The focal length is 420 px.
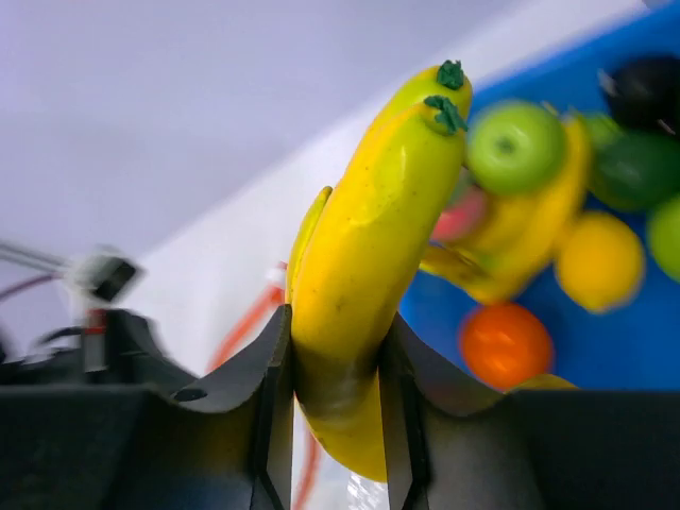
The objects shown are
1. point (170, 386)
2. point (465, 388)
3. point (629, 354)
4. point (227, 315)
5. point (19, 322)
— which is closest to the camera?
point (465, 388)

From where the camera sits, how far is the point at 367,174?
0.092 meters

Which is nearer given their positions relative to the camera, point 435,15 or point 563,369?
point 563,369

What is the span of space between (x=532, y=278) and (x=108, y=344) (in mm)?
398

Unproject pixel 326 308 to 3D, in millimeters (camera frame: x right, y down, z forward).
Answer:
(-4, 12, 103)

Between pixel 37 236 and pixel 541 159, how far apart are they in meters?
0.962

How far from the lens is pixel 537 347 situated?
1.208ft

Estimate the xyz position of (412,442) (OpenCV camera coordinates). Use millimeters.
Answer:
(10, 27, 61)

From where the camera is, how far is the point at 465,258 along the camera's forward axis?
0.362 m

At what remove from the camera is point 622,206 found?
1.116 ft

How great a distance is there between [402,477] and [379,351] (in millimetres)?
43

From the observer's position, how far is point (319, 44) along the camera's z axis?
1.876 feet

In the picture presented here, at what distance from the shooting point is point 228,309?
725 millimetres

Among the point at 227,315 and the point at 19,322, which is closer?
the point at 227,315

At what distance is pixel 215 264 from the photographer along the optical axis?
2.618ft

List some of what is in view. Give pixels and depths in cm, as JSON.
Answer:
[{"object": "blue bin", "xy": [638, 361], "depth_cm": 35.5}]

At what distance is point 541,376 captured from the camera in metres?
0.353

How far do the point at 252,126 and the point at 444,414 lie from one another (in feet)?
2.298
